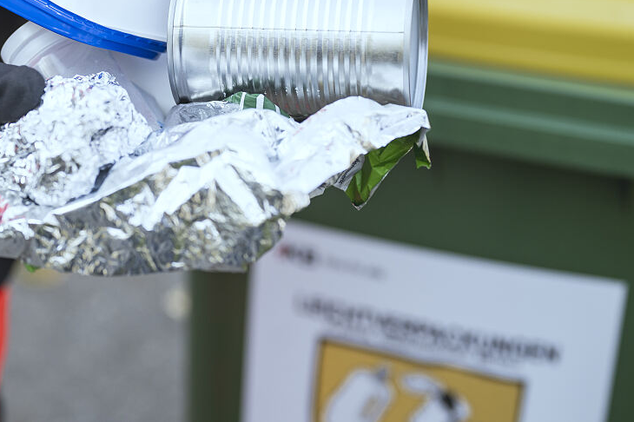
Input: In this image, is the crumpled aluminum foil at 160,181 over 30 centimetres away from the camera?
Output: yes
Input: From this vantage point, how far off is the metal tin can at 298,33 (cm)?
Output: Its depth is about 61.8 centimetres.
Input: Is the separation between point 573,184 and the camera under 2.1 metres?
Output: yes
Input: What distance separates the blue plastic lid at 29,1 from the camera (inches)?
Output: The camera is 25.4 inches from the blue plastic lid at 29,1.
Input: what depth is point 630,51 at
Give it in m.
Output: Maybe 0.847 metres.
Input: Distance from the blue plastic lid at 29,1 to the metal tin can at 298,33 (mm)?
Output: My estimate is 118 millimetres.
